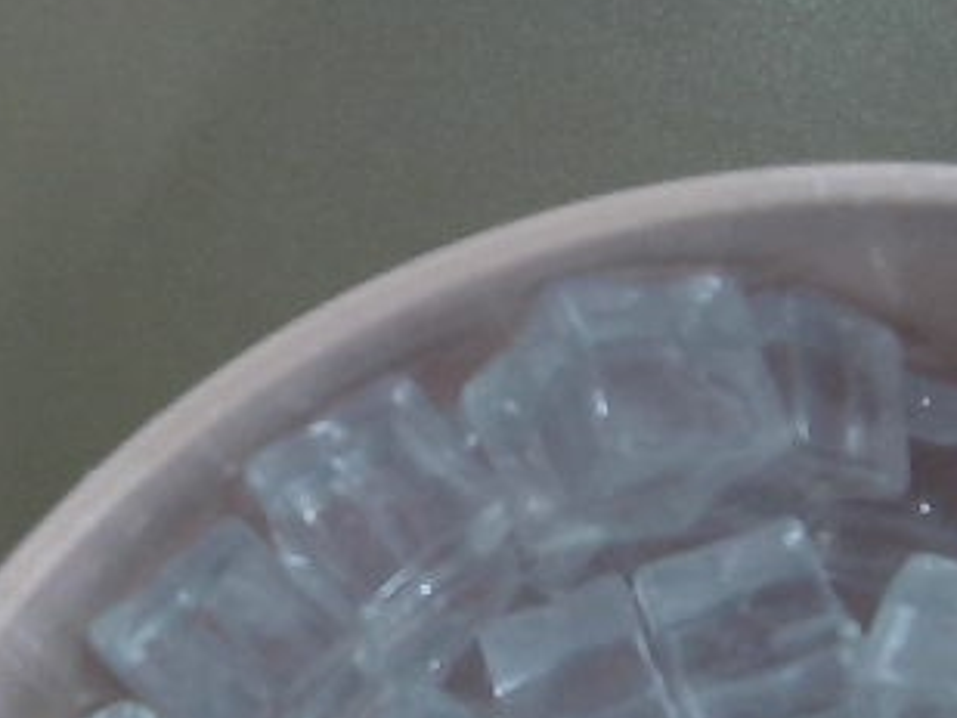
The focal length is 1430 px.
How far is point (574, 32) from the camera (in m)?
0.227
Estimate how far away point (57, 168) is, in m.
0.226
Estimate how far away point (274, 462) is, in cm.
16.6
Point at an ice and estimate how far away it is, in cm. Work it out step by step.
Pixel: (747, 623)
Edges: (671, 681), (850, 621)
Size in the image = √((850 − 671)² + (681 − 621)²) = 189 px
Real size ≈ 2.3 cm
Distance from the camera = focal length × real size / size in the image = 1430 × 2.3 / 189 = 17.4 cm
